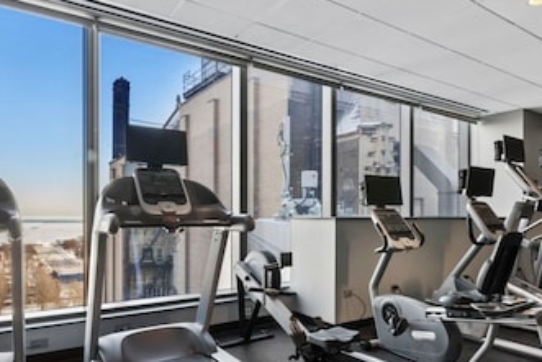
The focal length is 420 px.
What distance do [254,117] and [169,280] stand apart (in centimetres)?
203

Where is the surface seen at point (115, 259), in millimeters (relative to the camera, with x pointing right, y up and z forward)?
(-1485, -760, 3964)

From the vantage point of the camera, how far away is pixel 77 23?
374cm

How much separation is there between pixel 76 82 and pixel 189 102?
1207 millimetres

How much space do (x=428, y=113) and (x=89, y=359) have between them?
5968 mm

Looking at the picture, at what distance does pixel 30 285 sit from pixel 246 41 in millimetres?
3014

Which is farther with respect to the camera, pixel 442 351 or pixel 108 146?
pixel 108 146

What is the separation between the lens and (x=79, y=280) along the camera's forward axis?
3.67 metres

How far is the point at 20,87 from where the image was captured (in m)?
3.54

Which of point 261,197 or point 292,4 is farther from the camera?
point 261,197

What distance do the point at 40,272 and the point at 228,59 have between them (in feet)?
9.13

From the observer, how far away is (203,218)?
2.96 metres

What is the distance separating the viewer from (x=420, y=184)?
664 centimetres

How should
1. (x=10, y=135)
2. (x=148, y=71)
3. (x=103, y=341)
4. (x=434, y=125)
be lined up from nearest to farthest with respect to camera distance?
(x=103, y=341), (x=10, y=135), (x=148, y=71), (x=434, y=125)

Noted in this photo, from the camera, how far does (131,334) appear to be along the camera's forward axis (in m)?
3.00

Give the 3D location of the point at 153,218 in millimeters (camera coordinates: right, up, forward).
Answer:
(-808, -265, 2858)

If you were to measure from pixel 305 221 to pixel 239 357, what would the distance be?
5.34 ft

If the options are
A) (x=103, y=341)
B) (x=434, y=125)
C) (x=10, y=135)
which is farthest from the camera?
(x=434, y=125)

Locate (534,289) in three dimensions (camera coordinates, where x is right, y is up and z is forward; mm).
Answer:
(2641, -1087, 4069)

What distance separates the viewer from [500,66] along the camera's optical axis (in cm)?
487

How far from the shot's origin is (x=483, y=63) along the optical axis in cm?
479

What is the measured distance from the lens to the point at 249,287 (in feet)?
12.3

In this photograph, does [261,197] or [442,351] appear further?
[261,197]
